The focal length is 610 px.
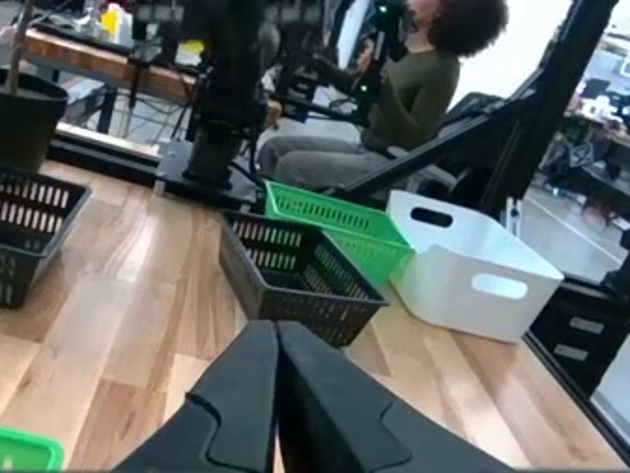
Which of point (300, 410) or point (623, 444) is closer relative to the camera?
point (300, 410)

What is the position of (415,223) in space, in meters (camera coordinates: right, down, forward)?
(0.120, -0.016, 0.769)

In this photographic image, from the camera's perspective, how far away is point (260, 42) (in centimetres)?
62.9

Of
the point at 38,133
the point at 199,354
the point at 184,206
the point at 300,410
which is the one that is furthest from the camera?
the point at 184,206

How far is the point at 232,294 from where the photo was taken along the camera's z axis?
1.783ft

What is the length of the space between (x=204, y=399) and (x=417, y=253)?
563 millimetres

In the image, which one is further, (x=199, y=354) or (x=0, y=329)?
(x=199, y=354)

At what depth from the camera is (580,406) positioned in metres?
0.57

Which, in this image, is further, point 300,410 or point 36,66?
point 36,66

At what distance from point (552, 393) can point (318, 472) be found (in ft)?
1.82

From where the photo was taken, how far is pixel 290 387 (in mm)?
87

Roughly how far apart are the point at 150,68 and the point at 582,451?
1.42 meters

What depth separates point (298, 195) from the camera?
28.40 inches

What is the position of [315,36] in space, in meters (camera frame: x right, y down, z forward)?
(-0.002, -0.205, 0.628)

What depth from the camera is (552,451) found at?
48.3 cm

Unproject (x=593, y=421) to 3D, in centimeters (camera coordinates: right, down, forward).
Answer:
(23.7, 16.0, 55.4)

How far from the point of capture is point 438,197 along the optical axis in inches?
32.75

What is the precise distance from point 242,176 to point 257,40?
0.20 metres

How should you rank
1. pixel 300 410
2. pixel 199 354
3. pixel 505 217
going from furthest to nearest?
1. pixel 505 217
2. pixel 199 354
3. pixel 300 410

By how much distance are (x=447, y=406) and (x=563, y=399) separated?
14.5 cm

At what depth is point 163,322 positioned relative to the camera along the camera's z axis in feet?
1.50

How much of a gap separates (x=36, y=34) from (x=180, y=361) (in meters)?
1.51

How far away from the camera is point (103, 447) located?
1.037ft
